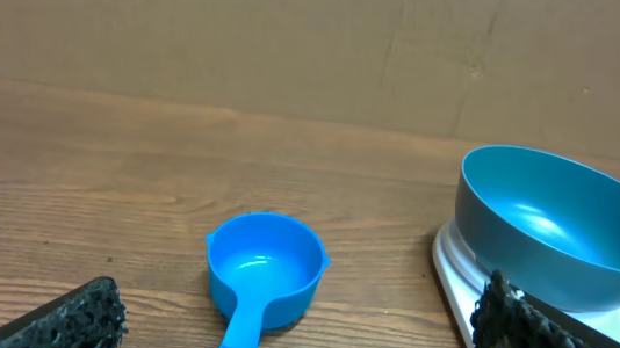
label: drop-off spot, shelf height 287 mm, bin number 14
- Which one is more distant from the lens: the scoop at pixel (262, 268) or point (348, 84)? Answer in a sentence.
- Between the scoop at pixel (262, 268) and point (348, 84), the greater distance from the camera belongs to point (348, 84).
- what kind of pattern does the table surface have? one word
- woodgrain
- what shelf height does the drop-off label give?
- 287 mm
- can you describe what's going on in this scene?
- a small blue plastic scoop with a handle sits on a brown wooden-looking table. to the right, a teal bowl rests on a white scale-like base, and there's a plain tan surface behind the table. two dark, textured gripper fingers poke in at the bottom corners.
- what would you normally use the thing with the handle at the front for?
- it's normally used for scooping and pouring things like water or dry ingredients.
